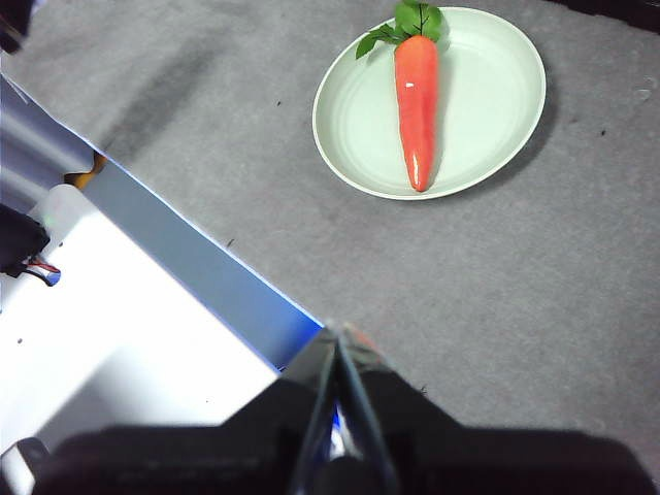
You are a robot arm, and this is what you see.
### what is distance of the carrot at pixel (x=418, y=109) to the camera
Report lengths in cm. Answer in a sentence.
The depth is 38.6 centimeters.

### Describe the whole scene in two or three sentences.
An orange-red carrot with green leaves lies on a pale green plate on a grey surface. A dark gripper reaches in from the bottom of the view, out of focus. At the left is a bright white area beside a bluish-grey strip, with a dark object and some wires at the edge.

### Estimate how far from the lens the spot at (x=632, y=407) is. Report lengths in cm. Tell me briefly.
Around 29.5 centimeters.

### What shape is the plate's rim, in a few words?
Round, seen as an oval

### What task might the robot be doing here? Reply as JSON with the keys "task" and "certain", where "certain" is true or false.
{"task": "moving a carrot onto or off a plate", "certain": false}

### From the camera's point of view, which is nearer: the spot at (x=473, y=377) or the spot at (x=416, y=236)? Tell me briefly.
Going with the spot at (x=473, y=377).

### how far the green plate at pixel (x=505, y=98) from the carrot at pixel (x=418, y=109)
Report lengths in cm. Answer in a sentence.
That's roughly 7.8 centimeters.

